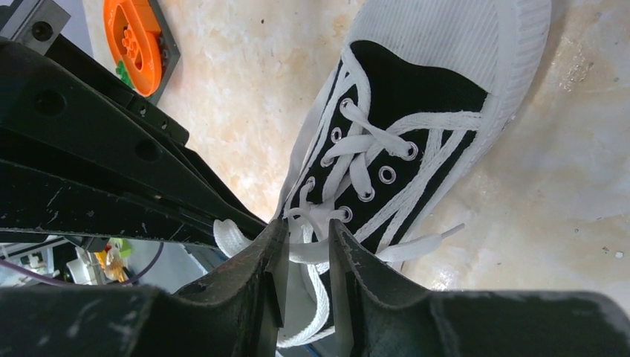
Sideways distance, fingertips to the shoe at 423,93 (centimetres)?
5.1 centimetres right, roughly.
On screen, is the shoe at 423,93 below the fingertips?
No.
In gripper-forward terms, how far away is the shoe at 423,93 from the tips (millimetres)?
38 millimetres along the approach axis.
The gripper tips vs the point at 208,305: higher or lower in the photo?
In the photo, the gripper tips appear higher than the point at 208,305.
